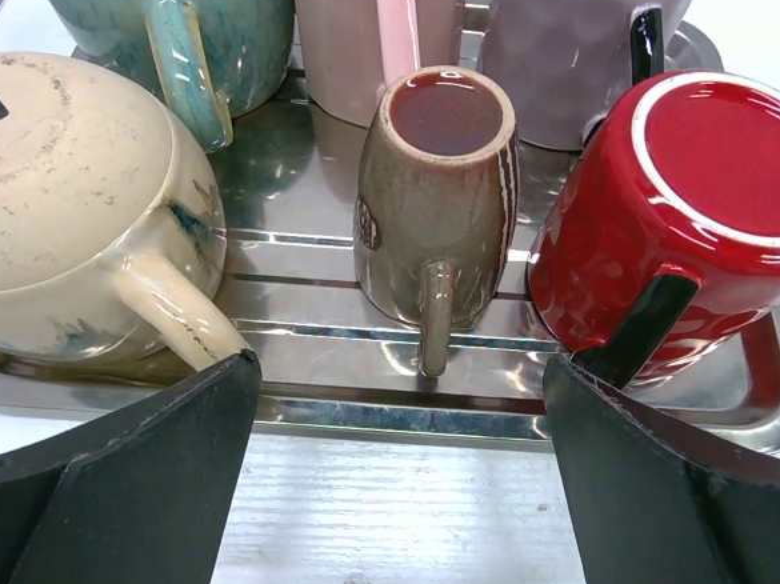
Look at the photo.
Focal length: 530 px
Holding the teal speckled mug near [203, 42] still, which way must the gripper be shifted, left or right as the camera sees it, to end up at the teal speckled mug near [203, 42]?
left

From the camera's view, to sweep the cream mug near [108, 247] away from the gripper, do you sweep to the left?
yes

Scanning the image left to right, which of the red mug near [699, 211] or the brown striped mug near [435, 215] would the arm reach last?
the red mug

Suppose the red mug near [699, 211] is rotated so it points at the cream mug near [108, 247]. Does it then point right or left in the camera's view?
left

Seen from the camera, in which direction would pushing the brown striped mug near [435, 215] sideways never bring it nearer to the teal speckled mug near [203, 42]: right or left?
right

